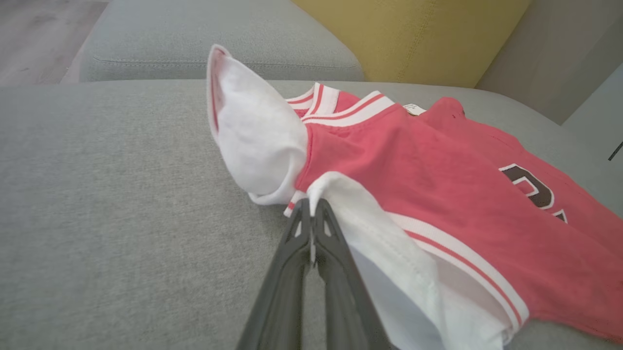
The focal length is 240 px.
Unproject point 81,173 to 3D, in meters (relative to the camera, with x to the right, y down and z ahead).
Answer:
(-0.151, -0.008, 0.149)

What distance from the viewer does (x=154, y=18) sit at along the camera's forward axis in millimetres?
428

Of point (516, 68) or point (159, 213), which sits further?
point (516, 68)

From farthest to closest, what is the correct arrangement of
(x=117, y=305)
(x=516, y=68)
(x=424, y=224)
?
(x=516, y=68)
(x=424, y=224)
(x=117, y=305)

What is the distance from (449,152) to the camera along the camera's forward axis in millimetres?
159

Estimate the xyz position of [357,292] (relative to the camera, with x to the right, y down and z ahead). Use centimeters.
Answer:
(1.2, 2.9, 6.3)

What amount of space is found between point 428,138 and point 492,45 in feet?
1.966

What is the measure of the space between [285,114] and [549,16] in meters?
0.753

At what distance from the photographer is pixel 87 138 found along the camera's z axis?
17.3 cm

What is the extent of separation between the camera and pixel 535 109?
0.562 meters

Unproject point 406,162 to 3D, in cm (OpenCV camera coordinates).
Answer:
(6.0, -1.5, 14.9)

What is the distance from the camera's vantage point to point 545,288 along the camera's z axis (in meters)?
0.134

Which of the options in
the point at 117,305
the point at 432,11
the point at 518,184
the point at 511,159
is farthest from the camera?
the point at 432,11

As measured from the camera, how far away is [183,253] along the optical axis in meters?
0.128

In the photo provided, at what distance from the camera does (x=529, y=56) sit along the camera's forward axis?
54.9cm

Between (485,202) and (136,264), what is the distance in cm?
20.5

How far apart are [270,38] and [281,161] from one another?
45.9 cm

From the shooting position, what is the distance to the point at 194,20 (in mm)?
447

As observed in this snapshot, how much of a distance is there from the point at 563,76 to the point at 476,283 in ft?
2.236

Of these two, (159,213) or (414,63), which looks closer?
(159,213)

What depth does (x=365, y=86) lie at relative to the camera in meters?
0.358

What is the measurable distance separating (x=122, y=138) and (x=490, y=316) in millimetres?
267

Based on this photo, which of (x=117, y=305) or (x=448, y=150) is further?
(x=448, y=150)
